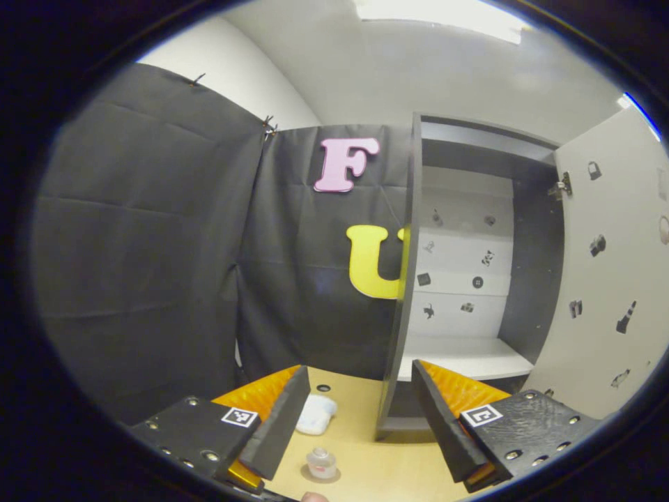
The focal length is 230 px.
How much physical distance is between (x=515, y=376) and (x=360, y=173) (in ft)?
3.446

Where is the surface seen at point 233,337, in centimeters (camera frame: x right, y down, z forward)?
(-49.5, 45.9, 91.0)

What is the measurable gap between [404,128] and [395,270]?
2.670ft

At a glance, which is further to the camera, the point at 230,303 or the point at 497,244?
the point at 230,303

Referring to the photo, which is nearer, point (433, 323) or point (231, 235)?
point (433, 323)

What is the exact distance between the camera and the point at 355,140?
0.981 meters

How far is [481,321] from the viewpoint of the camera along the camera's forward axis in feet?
1.910

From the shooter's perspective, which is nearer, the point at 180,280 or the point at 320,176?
the point at 180,280

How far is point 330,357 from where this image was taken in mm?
906

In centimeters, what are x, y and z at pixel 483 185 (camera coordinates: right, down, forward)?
(48.5, -25.5, 58.8)

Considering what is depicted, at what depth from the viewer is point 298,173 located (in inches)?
40.24

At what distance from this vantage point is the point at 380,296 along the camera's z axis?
2.724 ft

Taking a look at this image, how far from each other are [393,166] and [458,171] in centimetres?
36.0

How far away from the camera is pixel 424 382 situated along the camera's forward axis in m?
0.108

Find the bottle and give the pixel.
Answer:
(321,463)

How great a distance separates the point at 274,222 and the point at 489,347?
40.01 inches

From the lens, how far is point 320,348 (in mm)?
919

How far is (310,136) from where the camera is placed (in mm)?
1023
